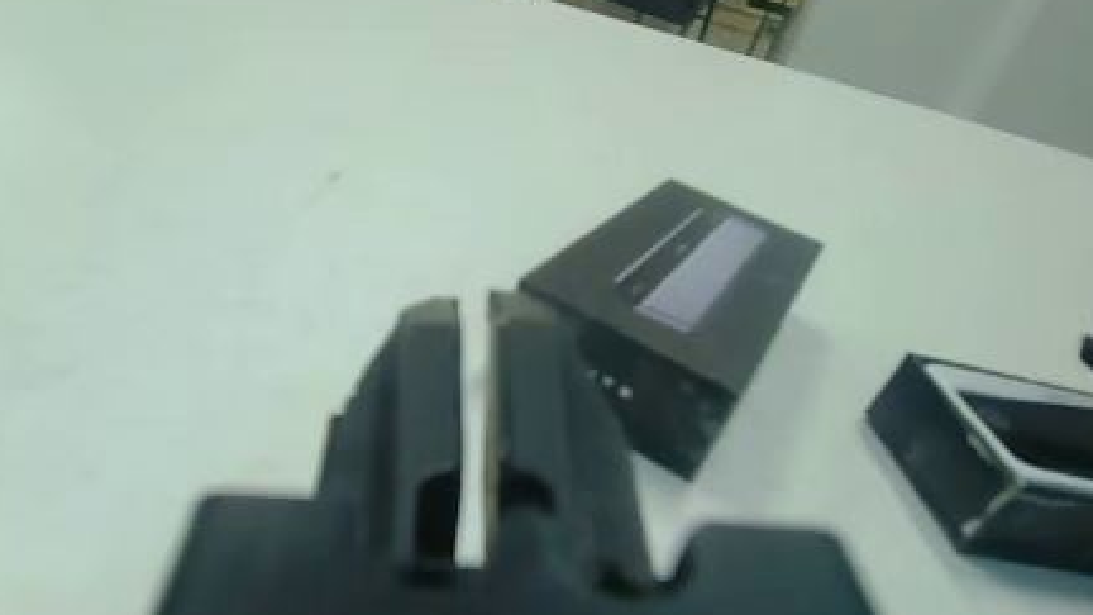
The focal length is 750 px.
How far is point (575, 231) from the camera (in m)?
0.261
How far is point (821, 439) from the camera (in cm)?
19.4
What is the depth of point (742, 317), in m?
0.179
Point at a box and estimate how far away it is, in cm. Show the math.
Position in the image: (676, 292)
Edge pixels: (558, 253), (757, 364)
Apparent size = √((757 − 558)² + (364 − 253)²) = 228 px
Actual size ≈ 5.3 cm
Depth = focal length × actual size ÷ apparent size = 750 × 5.3 ÷ 228 = 17.4 cm
